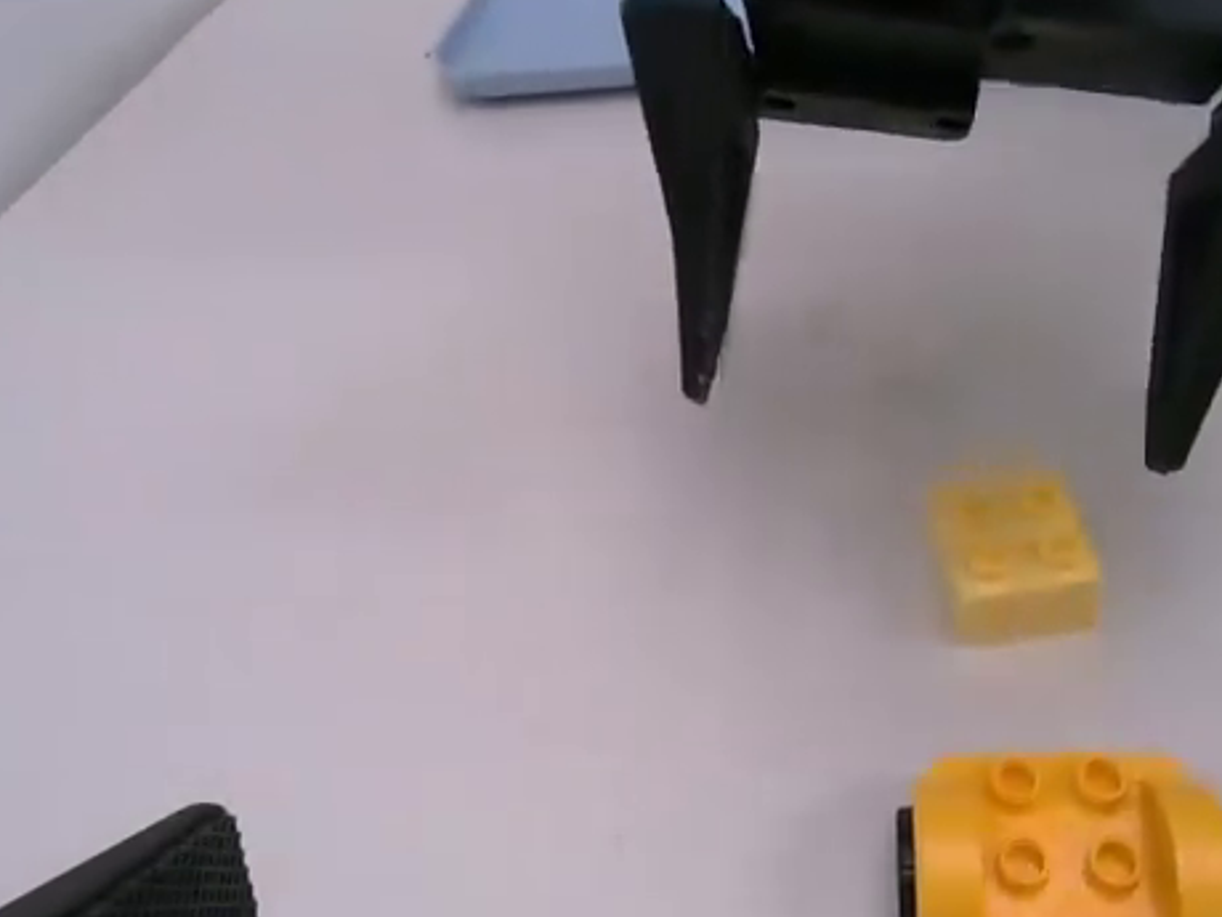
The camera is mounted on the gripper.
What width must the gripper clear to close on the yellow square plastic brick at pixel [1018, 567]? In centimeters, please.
3.4 centimeters

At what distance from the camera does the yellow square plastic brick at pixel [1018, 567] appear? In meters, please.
0.237 meters

